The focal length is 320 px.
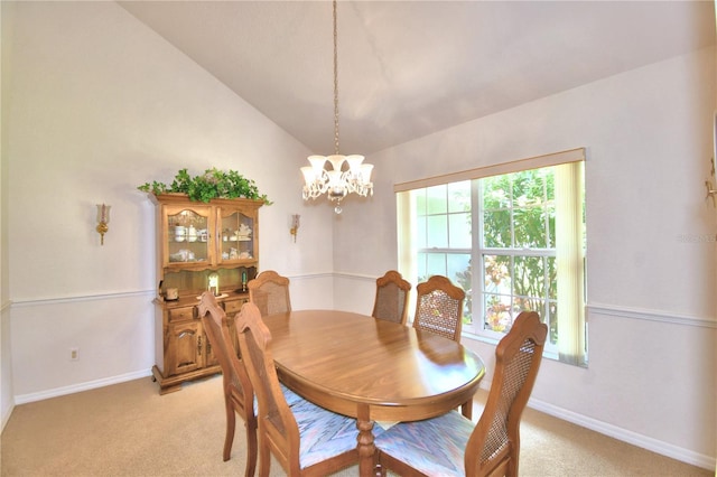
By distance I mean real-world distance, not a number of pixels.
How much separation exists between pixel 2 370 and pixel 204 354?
1401mm

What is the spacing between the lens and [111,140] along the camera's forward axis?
321 cm

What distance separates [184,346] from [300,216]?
7.04 ft

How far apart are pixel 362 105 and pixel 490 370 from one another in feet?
9.25

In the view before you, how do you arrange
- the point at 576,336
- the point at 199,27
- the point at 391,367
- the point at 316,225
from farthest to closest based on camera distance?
1. the point at 316,225
2. the point at 199,27
3. the point at 576,336
4. the point at 391,367

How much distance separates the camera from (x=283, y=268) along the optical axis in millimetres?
4363

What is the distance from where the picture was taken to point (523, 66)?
2344mm

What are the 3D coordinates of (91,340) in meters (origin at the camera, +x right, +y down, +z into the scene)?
(-2.56, 0.98, 3.11)

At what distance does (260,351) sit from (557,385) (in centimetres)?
236

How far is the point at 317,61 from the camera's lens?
3.01 metres

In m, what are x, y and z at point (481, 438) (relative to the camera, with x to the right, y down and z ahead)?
(0.45, 0.73, 1.18)

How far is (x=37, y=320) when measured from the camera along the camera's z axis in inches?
113

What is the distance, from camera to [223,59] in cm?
345

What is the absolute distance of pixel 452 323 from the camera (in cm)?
225

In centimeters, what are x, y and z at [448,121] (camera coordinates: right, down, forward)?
(87, -113, 314)

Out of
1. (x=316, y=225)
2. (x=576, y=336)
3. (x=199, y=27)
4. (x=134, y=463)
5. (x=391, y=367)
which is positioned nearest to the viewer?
(x=391, y=367)

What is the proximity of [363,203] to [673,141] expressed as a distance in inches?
118

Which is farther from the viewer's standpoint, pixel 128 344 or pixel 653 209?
pixel 128 344

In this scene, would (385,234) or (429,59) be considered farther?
(385,234)

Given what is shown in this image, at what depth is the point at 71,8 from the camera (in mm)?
3021

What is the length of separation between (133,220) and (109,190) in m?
0.34

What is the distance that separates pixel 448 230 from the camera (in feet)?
11.4

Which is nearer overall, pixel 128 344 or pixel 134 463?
pixel 134 463
